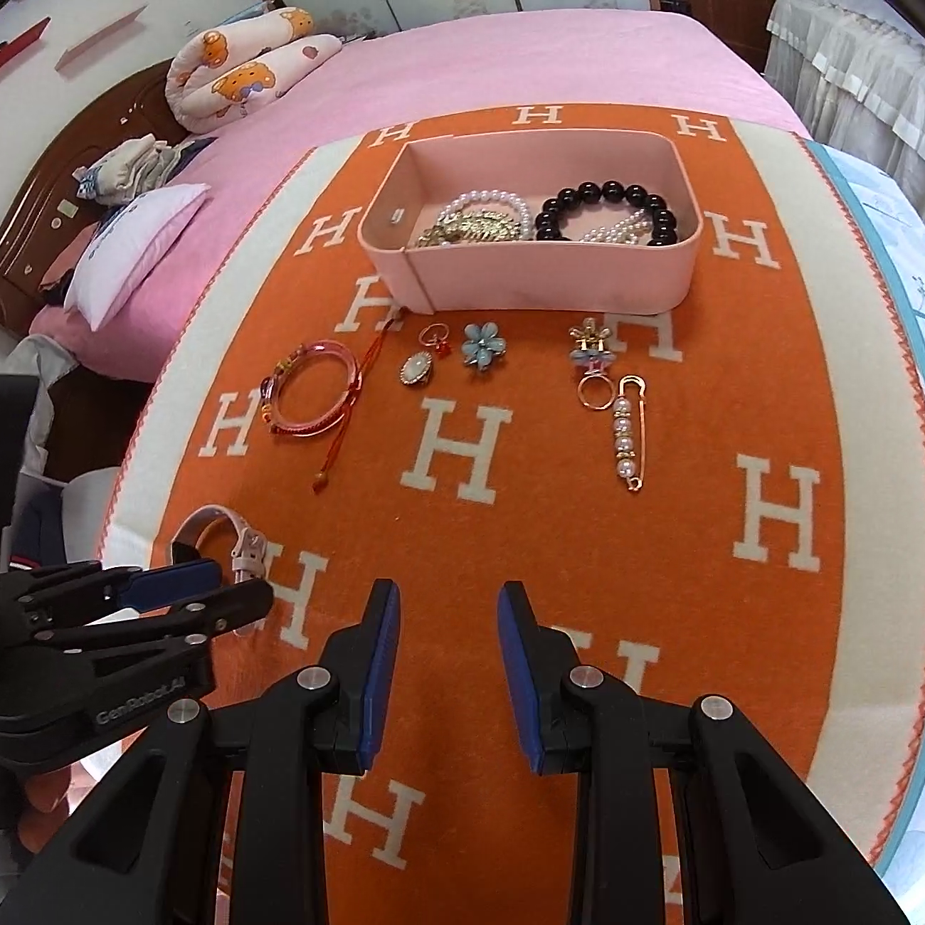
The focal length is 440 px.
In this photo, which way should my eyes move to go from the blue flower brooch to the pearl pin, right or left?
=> right
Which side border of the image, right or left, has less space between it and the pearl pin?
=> right
